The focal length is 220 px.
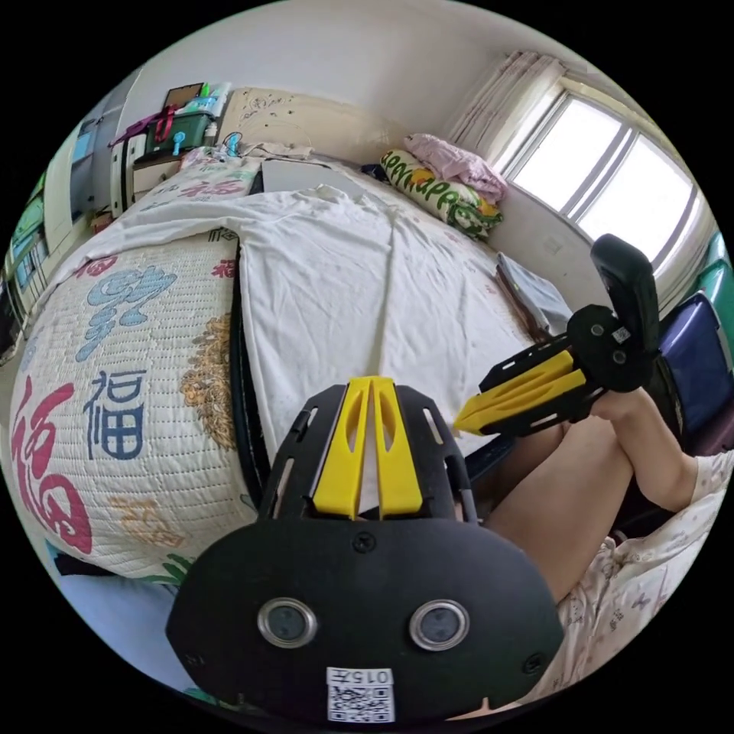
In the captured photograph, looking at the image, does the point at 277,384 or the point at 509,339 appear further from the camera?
the point at 509,339

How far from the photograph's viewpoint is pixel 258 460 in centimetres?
17.9

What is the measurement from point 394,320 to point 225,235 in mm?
397

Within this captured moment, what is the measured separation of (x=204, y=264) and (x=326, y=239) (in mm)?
247

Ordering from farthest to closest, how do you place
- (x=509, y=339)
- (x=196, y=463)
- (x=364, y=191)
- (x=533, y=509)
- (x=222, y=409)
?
(x=364, y=191)
(x=509, y=339)
(x=533, y=509)
(x=222, y=409)
(x=196, y=463)

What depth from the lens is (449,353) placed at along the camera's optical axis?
0.35 meters

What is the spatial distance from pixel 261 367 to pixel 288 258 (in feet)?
0.71

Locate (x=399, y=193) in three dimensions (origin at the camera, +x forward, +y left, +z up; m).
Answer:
(1.453, -0.245, 1.580)

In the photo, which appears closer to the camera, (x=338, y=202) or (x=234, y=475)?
(x=234, y=475)

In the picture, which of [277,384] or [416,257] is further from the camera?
[416,257]

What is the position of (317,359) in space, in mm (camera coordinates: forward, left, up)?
(248, 63, 19)

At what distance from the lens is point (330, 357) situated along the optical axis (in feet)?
0.84

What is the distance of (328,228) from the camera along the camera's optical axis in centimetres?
42.0

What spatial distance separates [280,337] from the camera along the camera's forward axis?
0.24 m

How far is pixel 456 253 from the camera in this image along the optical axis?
81.6 centimetres

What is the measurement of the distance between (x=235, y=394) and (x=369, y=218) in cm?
65.5

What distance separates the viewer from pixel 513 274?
75.6 cm

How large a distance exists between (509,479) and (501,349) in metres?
0.31

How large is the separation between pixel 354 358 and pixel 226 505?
0.22m

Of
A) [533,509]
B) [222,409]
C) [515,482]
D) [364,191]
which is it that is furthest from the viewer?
[364,191]

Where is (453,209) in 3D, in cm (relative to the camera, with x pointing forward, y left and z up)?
(122.9, -60.7, 122.4)

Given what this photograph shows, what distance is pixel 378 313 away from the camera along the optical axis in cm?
33.2

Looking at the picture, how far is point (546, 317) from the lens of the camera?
2.115ft
